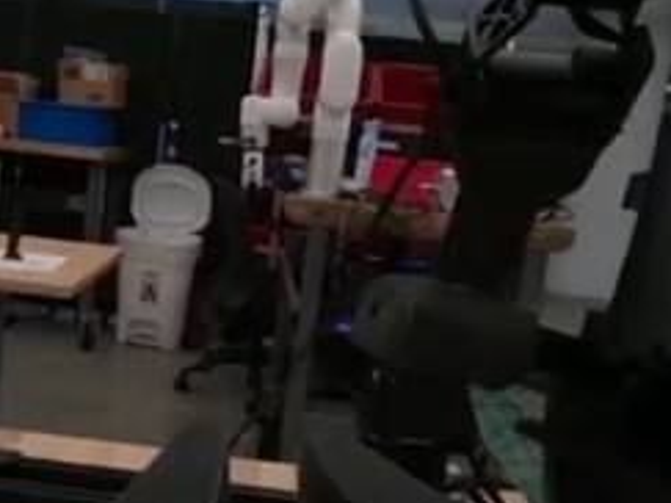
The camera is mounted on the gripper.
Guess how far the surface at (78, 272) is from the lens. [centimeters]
209.3 centimeters

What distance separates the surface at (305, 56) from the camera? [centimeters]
240.3 centimeters

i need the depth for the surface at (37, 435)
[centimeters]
80.3 centimeters

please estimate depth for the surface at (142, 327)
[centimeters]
406.8 centimeters

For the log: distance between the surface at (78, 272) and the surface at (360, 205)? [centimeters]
73.0 centimeters

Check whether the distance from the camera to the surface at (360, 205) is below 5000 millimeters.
yes

